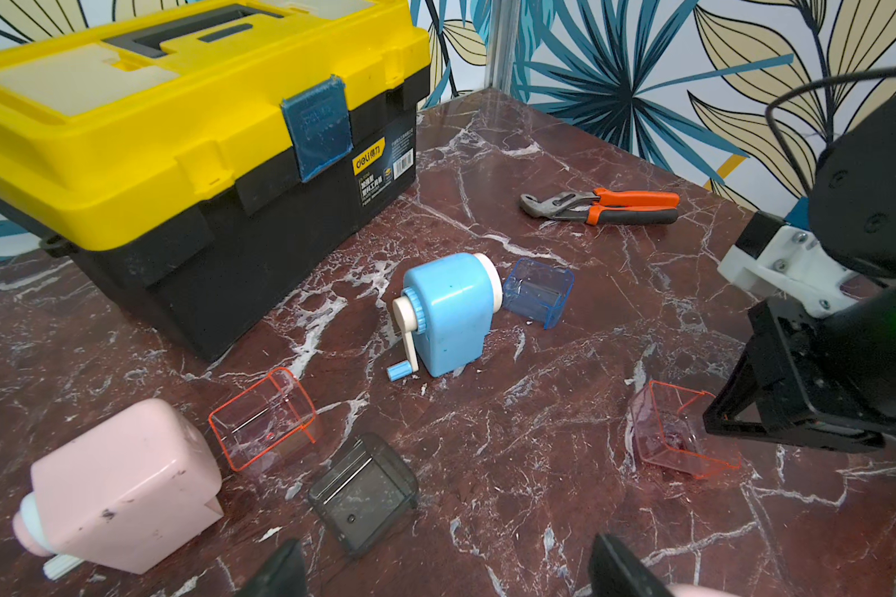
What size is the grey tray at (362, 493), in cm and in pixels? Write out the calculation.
Real size ≈ 6.3 cm
Opposite edges: (333, 460), (393, 525)
Size in pixels = √((393 − 333)² + (525 − 460)²) = 88 px
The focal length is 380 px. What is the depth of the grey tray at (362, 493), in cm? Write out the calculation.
Distance from the camera = focal length × real size ÷ size in pixels = 380 × 6.3 ÷ 88 = 27.2 cm
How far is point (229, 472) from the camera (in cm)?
27.3
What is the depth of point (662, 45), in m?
0.539
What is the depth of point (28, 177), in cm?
20.5
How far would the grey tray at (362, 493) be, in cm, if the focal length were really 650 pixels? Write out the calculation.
Distance from the camera = focal length × real size ÷ size in pixels = 650 × 6.3 ÷ 88 = 46.5 cm
